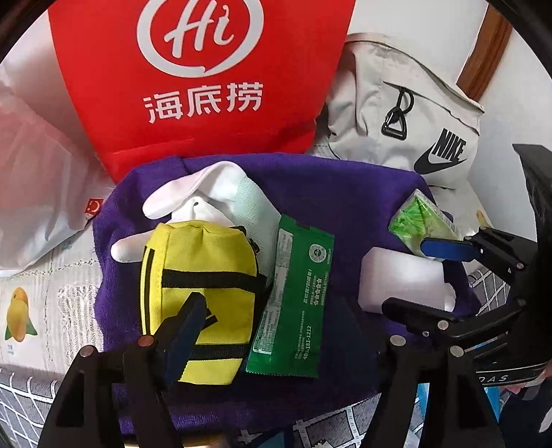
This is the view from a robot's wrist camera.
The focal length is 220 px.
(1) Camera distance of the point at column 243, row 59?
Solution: Around 13.0 cm
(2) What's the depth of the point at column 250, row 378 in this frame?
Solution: Around 12.6 cm
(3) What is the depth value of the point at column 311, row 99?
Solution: Around 17.8 cm
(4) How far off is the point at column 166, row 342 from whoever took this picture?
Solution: Around 6.7 cm
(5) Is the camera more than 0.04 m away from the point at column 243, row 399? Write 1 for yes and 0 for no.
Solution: 1
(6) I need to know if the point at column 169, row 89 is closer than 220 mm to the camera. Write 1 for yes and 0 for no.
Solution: 1
